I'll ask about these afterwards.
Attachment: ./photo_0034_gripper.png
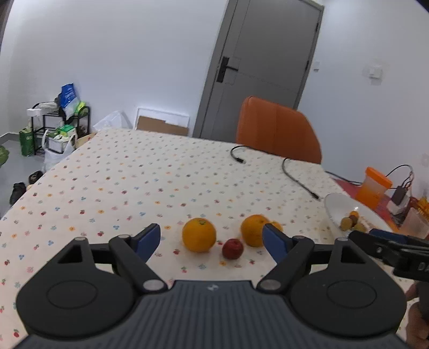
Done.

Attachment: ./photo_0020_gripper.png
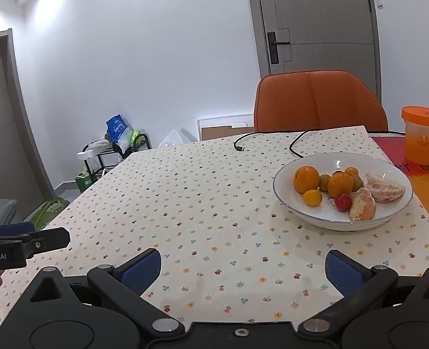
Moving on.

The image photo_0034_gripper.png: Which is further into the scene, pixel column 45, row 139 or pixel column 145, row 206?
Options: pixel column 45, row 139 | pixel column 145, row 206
pixel column 45, row 139

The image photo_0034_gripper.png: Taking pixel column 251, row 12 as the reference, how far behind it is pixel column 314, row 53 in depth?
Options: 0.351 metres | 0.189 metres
0.189 metres

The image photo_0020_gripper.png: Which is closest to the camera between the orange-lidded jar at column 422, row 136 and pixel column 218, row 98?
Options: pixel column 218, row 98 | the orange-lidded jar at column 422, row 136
the orange-lidded jar at column 422, row 136

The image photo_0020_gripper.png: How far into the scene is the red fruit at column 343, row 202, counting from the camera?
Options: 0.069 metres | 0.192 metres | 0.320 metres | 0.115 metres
0.320 metres

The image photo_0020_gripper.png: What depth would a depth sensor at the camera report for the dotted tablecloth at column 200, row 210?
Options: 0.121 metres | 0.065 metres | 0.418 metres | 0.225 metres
0.418 metres

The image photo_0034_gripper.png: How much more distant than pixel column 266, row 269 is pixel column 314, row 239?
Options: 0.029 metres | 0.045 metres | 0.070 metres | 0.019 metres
0.070 metres

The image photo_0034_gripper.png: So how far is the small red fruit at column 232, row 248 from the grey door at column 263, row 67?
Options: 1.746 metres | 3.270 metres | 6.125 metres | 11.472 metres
1.746 metres

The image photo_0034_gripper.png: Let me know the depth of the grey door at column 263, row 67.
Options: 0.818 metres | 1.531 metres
1.531 metres

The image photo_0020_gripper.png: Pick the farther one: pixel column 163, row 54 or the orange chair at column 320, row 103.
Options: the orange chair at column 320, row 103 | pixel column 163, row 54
pixel column 163, row 54

